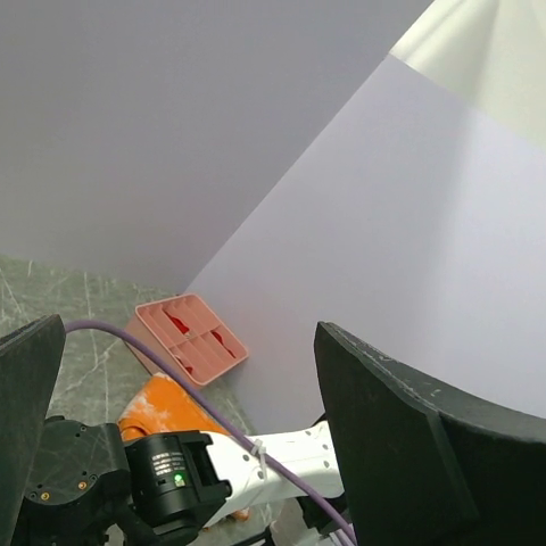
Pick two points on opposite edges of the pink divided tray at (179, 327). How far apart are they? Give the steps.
Real size: about 25.6 cm
Opposite edges: (150, 302), (230, 368)
Size in pixels = sqrt((230 - 150)^2 + (368 - 302)^2) = 104 px
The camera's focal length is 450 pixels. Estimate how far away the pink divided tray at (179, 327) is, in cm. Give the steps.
Depth = focal length * real size / size in pixels = 450 * 25.6 / 104 = 110.8 cm
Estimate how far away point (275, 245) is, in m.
1.223
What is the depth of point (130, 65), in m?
0.838
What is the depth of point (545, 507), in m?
0.053
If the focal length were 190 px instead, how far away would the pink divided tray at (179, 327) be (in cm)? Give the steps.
Depth = focal length * real size / size in pixels = 190 * 25.6 / 104 = 46.8 cm
